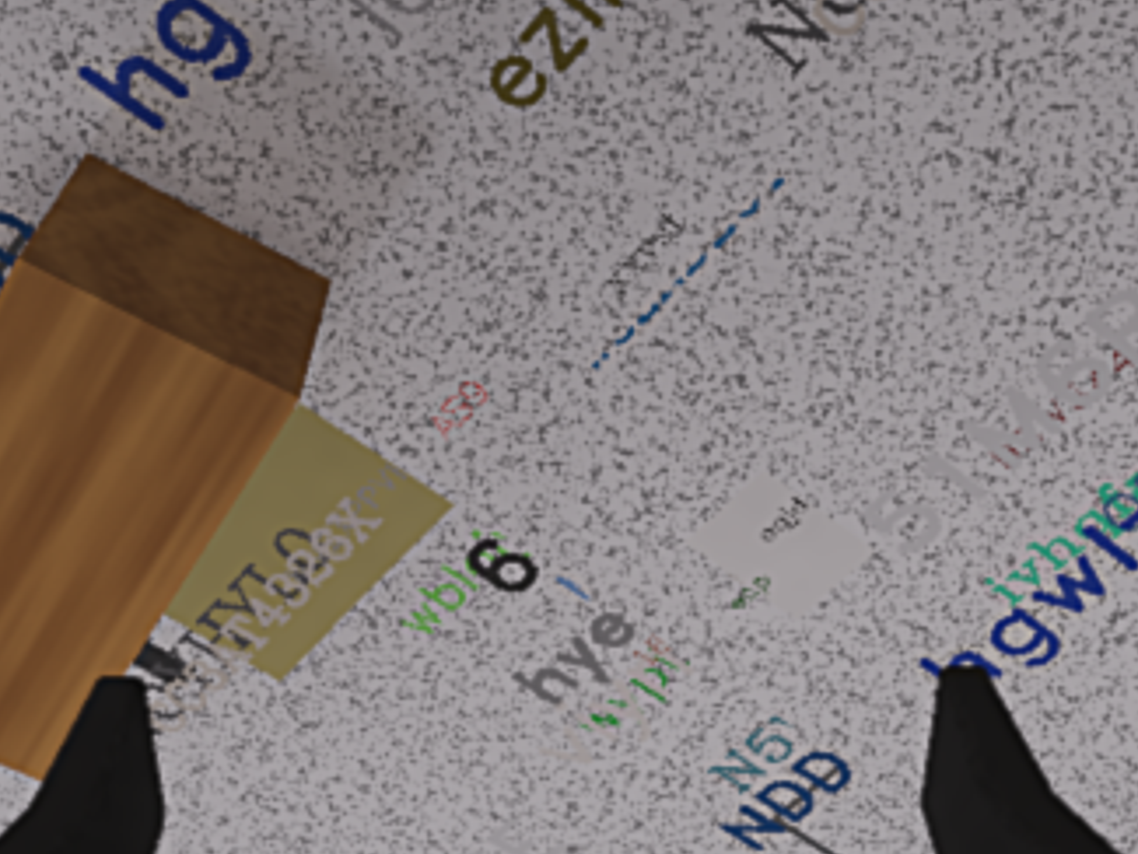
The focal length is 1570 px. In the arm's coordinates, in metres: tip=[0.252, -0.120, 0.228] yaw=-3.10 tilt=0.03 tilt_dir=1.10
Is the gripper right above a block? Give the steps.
Block: pixel (75, 470)
Where the gripper would land: (551, 124)
Gap right in the picture ≈ -0.080 m
Gap up in the picture ≈ -0.046 m
Picture right, in the arm's axes = (cos(yaw), sin(yaw)) = (cos(-3.10), sin(-3.10)) = (-0.999, -0.042)
Picture up, in the arm's axes = (-sin(yaw), cos(yaw)) = (0.042, -0.999)
Move = gap right * picture right + gap up * picture up = -0.080 * (-0.999, -0.042) + (-0.046) * (0.042, -0.999) = (0.078, 0.049) m
New position = tip + move = (0.252, -0.120) + (0.078, 0.049) = (0.330, -0.071) m
Distance to move = sqrt(0.078^2 + 0.049^2) = 0.092 m
Lined up (within 0.02 m)? 0.092 >= 0.02, so no
